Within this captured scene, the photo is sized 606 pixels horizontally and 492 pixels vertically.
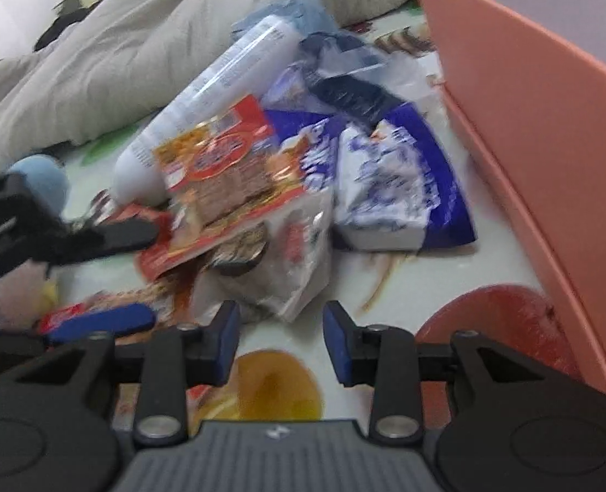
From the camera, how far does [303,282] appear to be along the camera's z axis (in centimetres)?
19.7

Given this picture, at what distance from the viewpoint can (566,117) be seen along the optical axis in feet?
0.303

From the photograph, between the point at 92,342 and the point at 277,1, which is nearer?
the point at 92,342

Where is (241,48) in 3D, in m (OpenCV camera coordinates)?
(-0.053, -0.173, 0.324)

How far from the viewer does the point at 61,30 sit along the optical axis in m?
1.107

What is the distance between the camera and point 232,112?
1.030ft

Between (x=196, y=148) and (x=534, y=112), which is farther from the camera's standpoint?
(x=196, y=148)

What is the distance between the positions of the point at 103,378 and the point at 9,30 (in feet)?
7.607

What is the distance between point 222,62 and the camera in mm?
325

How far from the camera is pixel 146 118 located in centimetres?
53.3

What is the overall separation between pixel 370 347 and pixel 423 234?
0.381ft

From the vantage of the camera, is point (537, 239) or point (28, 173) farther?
point (28, 173)

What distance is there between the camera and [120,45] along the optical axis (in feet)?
1.586

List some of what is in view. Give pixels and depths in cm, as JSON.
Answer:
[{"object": "orange box", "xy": [563, 159], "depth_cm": 10.6}]

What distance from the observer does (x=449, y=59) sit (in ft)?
0.666

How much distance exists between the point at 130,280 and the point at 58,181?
0.115 m

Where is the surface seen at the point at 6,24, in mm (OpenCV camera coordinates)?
(-1528, -1123, 1449)

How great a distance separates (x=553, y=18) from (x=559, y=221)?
0.611ft
